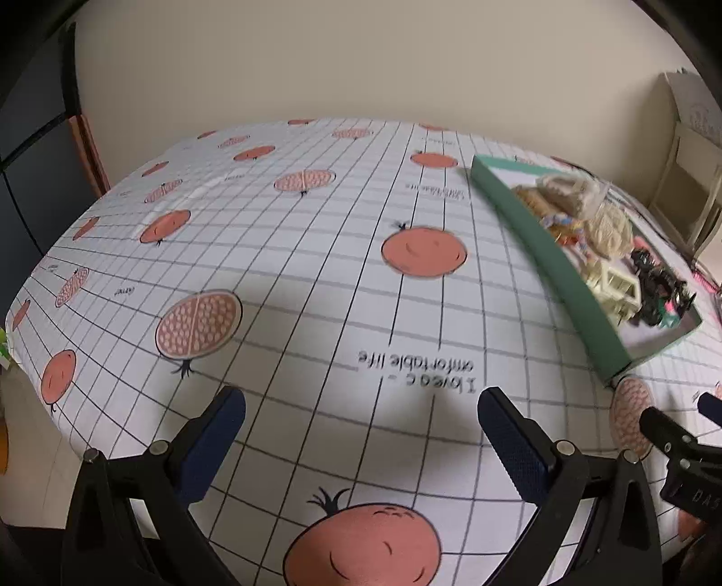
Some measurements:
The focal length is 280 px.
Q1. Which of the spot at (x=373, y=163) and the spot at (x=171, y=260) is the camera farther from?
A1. the spot at (x=373, y=163)

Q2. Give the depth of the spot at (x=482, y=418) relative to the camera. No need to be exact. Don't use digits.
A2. ten centimetres

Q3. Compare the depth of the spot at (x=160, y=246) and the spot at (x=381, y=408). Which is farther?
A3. the spot at (x=160, y=246)

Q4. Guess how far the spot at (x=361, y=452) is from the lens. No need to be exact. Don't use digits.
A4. twelve centimetres

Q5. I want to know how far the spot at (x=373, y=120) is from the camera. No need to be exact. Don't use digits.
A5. forty-nine centimetres

